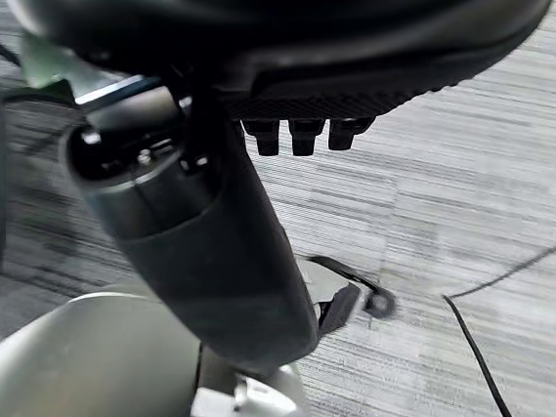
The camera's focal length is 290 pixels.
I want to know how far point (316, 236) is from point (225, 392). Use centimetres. 50.9 centimetres
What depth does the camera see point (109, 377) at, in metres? 0.150 metres
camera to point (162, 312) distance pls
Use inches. 7.4 inches
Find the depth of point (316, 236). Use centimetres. 64.7 centimetres
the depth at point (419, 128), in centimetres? 66.0 centimetres
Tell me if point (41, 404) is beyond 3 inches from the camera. yep
